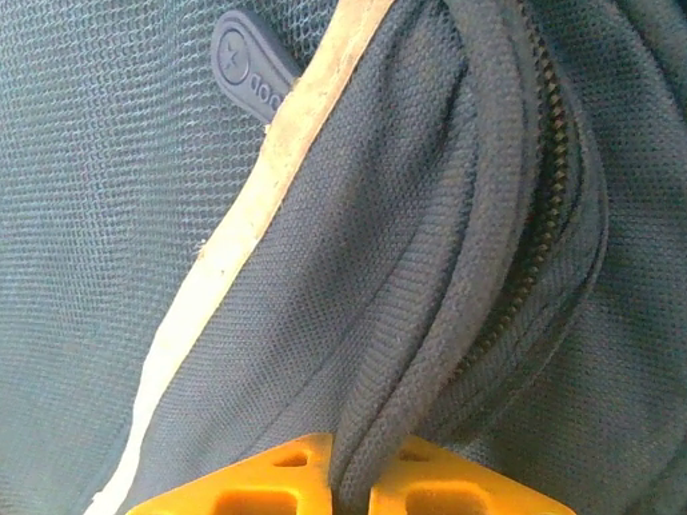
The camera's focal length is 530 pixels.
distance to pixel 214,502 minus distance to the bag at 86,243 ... -5.8 centimetres
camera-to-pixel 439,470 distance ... 7.4 centimetres
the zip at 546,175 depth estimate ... 7.1 centimetres
